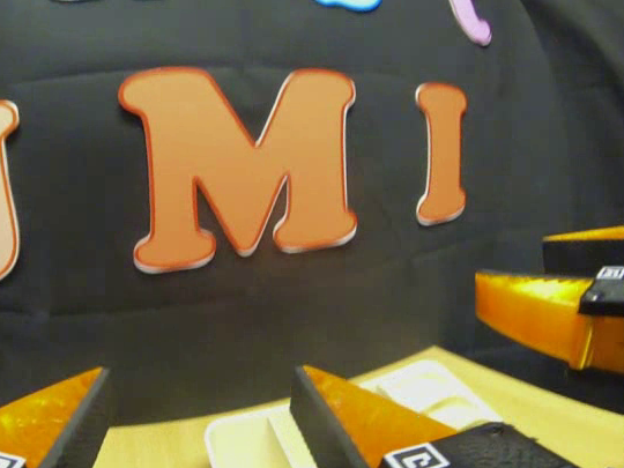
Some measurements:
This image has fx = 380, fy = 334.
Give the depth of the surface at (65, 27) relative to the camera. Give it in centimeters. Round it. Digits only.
36
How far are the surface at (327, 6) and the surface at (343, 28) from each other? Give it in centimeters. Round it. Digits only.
5
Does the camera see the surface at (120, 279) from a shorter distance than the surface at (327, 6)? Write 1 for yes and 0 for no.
1
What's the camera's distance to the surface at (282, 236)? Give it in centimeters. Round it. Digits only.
57
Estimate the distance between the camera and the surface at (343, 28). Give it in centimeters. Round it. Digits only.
57
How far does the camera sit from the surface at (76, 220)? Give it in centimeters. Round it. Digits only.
43
